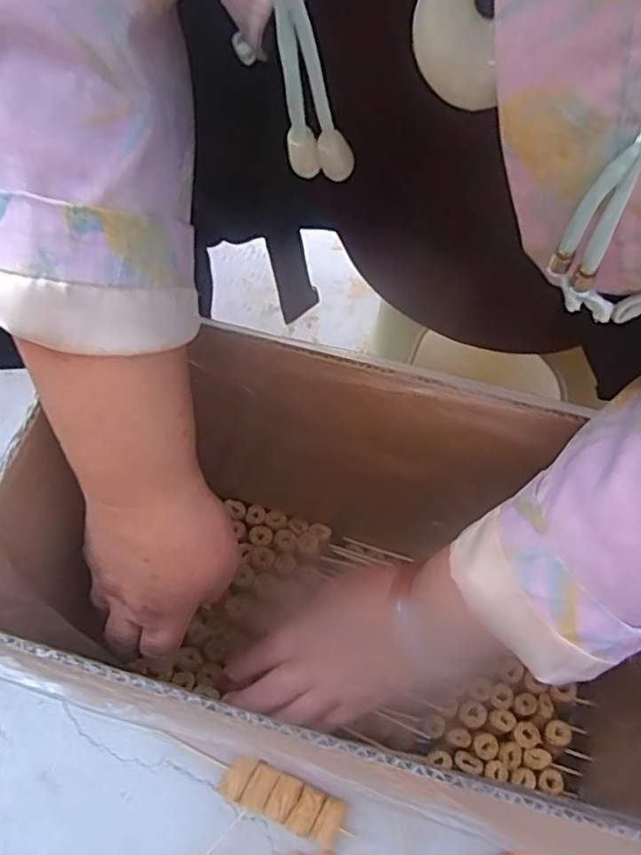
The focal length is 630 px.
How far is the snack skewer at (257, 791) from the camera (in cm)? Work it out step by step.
Edge pixels: (167, 738), (344, 824)
Real span ≈ 16.9 cm
Span in pixels = √((344 - 167)² + (824 - 738)²) = 197 px
Depth = focal length × real span / span in pixels = 630 × 16.9 / 197 = 54.0 cm
